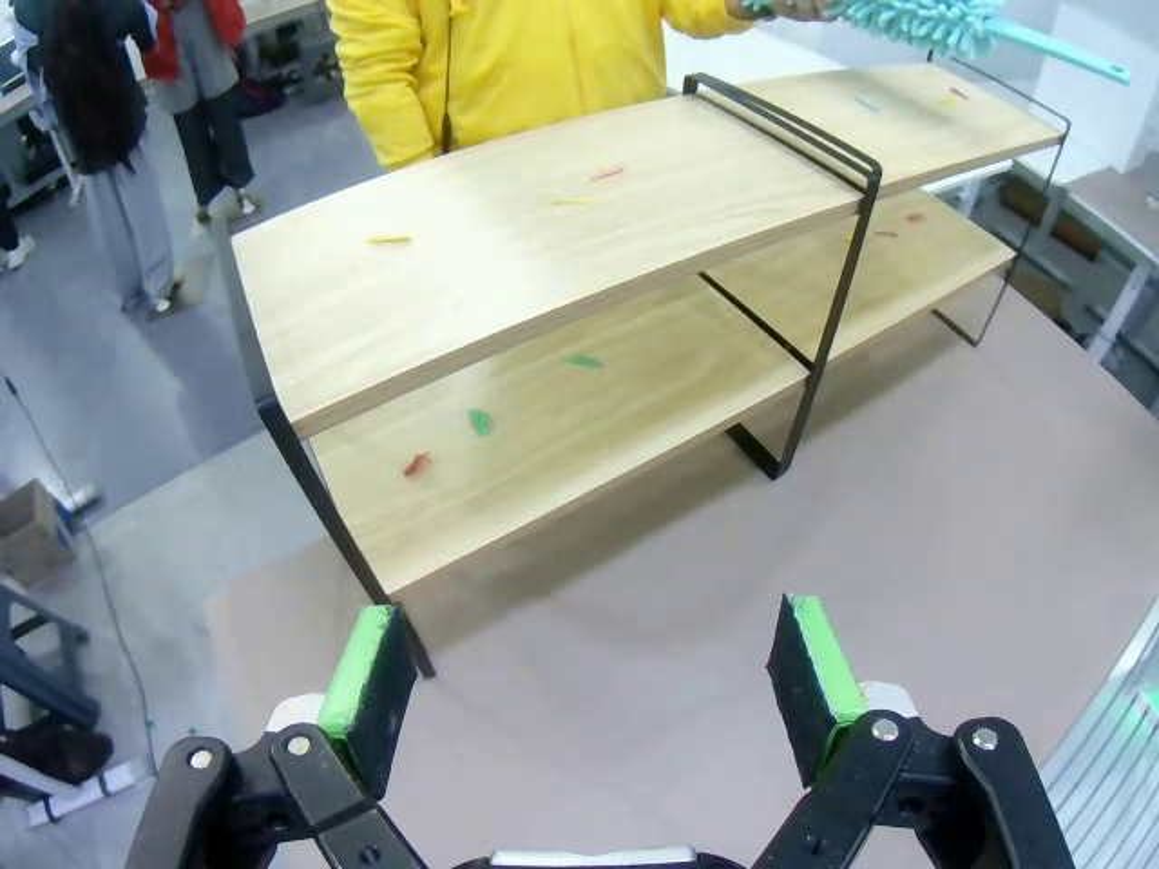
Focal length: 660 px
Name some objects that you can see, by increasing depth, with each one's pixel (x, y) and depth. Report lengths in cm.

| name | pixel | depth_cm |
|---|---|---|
| green paper scrap | [480, 422] | 52.4 |
| black stool | [60, 694] | 114.9 |
| cardboard box | [35, 536] | 141.4 |
| cardboard box | [1040, 288] | 202.8 |

